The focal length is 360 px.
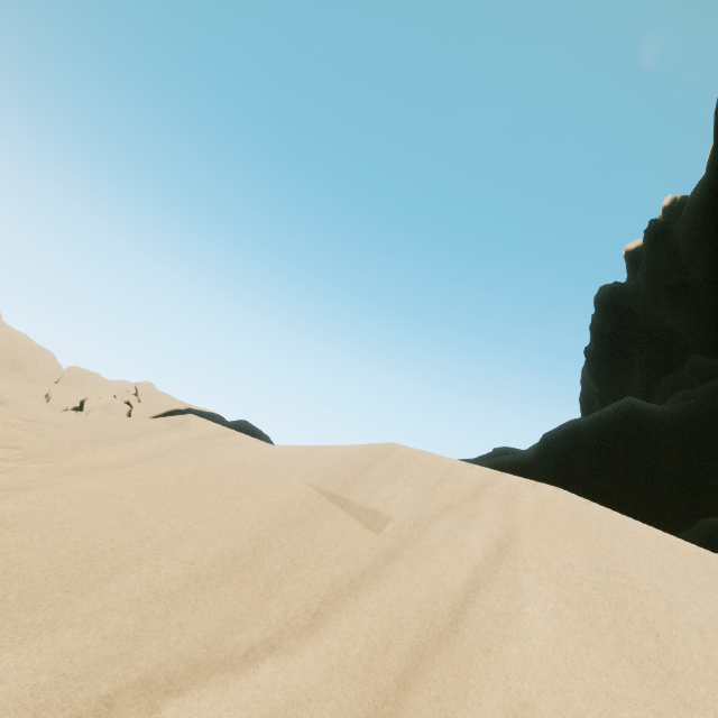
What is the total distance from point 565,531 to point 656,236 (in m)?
25.8

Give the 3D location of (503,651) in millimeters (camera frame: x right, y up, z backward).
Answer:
(642, -1301, -1599)

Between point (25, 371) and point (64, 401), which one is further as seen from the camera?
point (25, 371)

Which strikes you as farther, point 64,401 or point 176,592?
point 64,401

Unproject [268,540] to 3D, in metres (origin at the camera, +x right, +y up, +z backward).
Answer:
(-0.52, -1.04, -2.06)

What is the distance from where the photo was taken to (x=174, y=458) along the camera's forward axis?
2.73m

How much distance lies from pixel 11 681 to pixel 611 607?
2.44m

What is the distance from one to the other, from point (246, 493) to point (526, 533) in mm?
1856

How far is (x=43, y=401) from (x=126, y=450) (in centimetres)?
2116

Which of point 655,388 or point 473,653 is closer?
point 473,653

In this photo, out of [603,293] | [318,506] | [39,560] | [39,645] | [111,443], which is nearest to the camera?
[39,645]

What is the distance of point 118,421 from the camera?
11.0ft

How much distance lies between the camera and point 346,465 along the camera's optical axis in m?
2.98

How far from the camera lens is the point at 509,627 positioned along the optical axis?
1696 mm

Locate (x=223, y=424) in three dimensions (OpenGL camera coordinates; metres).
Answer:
(-5.92, -2.87, -15.72)

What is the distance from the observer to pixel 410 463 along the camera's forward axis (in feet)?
9.80

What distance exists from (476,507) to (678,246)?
23201mm

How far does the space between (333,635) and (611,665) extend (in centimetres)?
122

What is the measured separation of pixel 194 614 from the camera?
5.16ft

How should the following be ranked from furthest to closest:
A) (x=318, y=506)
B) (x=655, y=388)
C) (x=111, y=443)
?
(x=655, y=388) → (x=111, y=443) → (x=318, y=506)

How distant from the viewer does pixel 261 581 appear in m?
1.84

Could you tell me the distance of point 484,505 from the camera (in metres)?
2.49

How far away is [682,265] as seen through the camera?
59.3 feet
